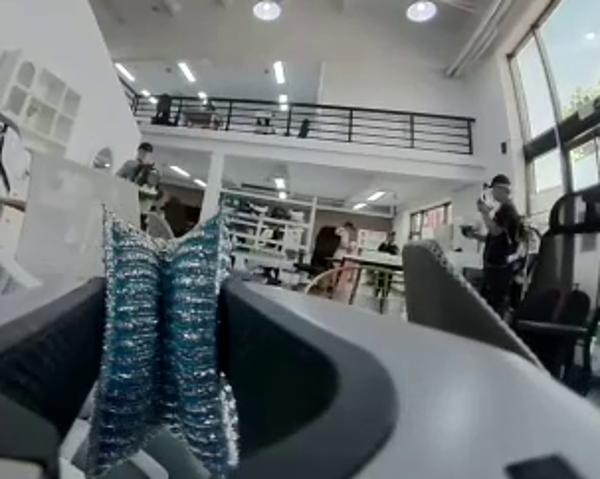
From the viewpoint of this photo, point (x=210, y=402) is 9.4 centimetres away.
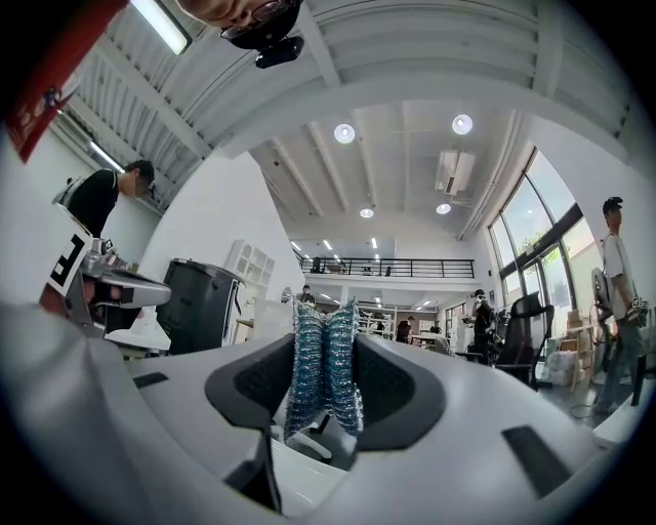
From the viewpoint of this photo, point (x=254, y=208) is 285.4 centimetres away.
